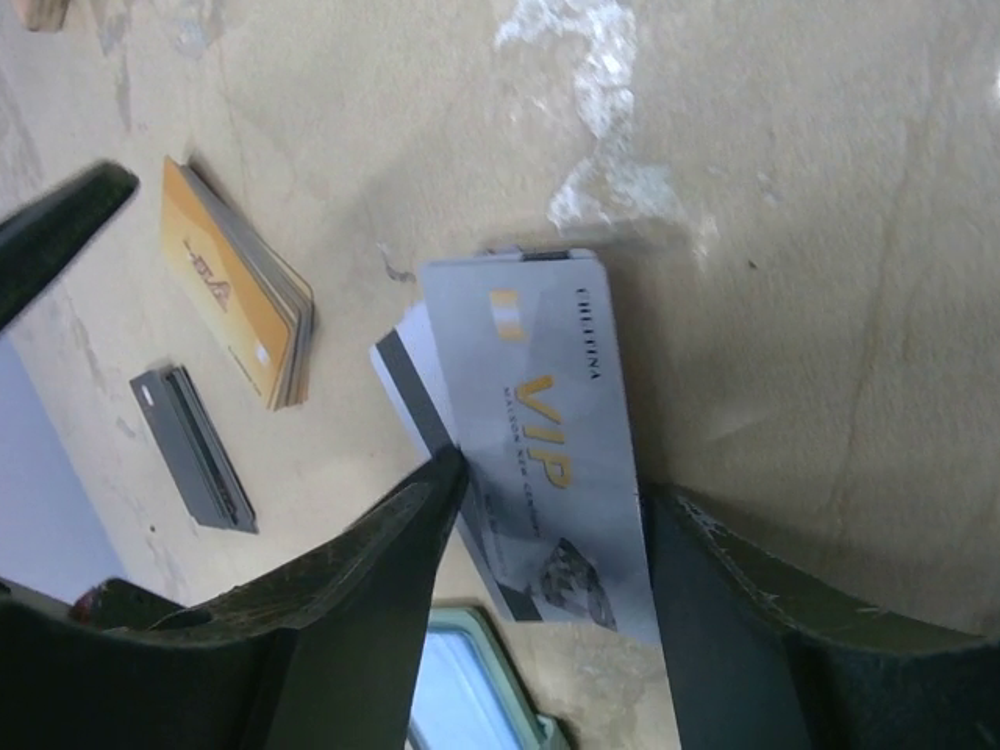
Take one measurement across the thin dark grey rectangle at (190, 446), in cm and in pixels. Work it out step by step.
Real size ≈ 9.2 cm
Edges: (153, 369), (230, 529)
Size in the image = sqrt((230 - 153)^2 + (529 - 369)^2) = 178 px
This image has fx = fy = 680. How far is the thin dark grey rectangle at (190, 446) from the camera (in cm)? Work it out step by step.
Depth = focal length * real size / size in the image = 680 * 9.2 / 178 = 35.1 cm
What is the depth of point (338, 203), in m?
0.195
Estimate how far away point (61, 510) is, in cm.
72.8
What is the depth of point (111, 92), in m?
0.277
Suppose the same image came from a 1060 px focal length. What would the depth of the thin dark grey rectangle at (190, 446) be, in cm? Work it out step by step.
Depth = focal length * real size / size in the image = 1060 * 9.2 / 178 = 54.8 cm
